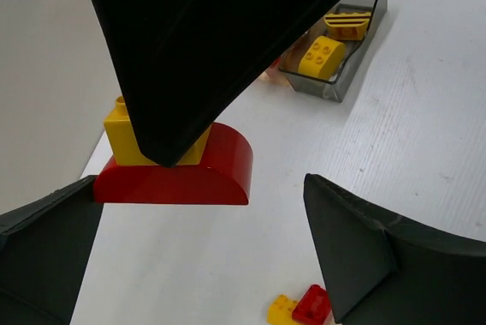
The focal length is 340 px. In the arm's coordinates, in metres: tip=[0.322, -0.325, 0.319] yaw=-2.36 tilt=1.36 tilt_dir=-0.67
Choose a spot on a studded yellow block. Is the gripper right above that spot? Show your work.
Studded yellow block: pixel (118, 125)
Spot straight below the gripper: (201, 181)
Offset right in the picture ≈ -0.001 m
Offset up in the picture ≈ 0.004 m
Picture right, in the arm's axes = (cos(yaw), sin(yaw)) = (cos(-2.36), sin(-2.36)) = (-0.710, -0.704)
Picture up, in the arm's axes = (-sin(yaw), cos(yaw)) = (0.704, -0.710)
Move = offset right · picture right + offset up · picture up = -0.001 · (-0.710, -0.704) + 0.004 · (0.704, -0.710) = (0.004, -0.002) m
Target = tip + move = (0.322, -0.325) + (0.004, -0.002) = (0.326, -0.327) m
Distance to move = √(0.004² + (-0.002)²) = 0.004 m
Lined up (within 0.02 m)? 0.004 < 0.02, so yes
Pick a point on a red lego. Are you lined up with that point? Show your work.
Red lego: pixel (311, 312)
Spot straight below the gripper: (201, 181)
Offset right in the picture ≈ -0.020 m (measured in the arm's xy plane; from this camera angle, the point appears right of the landing spot)
Offset up in the picture ≈ -0.059 m
Picture right, in the arm's axes = (cos(yaw), sin(yaw)) = (cos(-2.36), sin(-2.36)) = (-0.710, -0.704)
Picture up, in the arm's axes = (-sin(yaw), cos(yaw)) = (0.704, -0.710)
Move = offset right · picture right + offset up · picture up = -0.020 · (-0.710, -0.704) + (-0.059) · (0.704, -0.710) = (-0.027, 0.056) m
Target = tip + move = (0.322, -0.325) + (-0.027, 0.056) = (0.295, -0.269) m
Distance to move = √((-0.027)² + 0.056²) = 0.062 m
Lined up (within 0.02 m)? 0.062 ≥ 0.02, so no
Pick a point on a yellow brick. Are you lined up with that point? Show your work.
Yellow brick: pixel (323, 58)
Spot straight below the gripper: (201, 181)
Offset right in the picture ≈ 0.035 m
Offset up in the picture ≈ 0.237 m
Picture right, in the arm's axes = (cos(yaw), sin(yaw)) = (cos(-2.36), sin(-2.36)) = (-0.710, -0.704)
Picture up, in the arm's axes = (-sin(yaw), cos(yaw)) = (0.704, -0.710)
Move = offset right · picture right + offset up · picture up = 0.035 · (-0.710, -0.704) + 0.237 · (0.704, -0.710) = (0.142, -0.193) m
Target = tip + move = (0.322, -0.325) + (0.142, -0.193) = (0.464, -0.518) m
Distance to move = √(0.142² + (-0.193)²) = 0.240 m
Lined up (within 0.02 m)? 0.240 ≥ 0.02, so no
